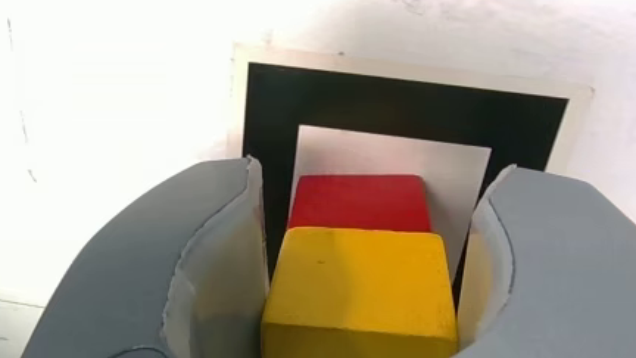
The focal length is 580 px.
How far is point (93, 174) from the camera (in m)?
0.20
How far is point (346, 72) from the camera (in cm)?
17.4
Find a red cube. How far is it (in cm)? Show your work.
Pixel: (383, 202)
Opposite edges: (293, 204), (426, 204)
Apparent size = 426 - 293 = 133 px
True size ≈ 3.9 cm
Depth = focal length * true size / apparent size = 580 * 3.9 / 133 = 17.0 cm
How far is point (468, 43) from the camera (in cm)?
16.6
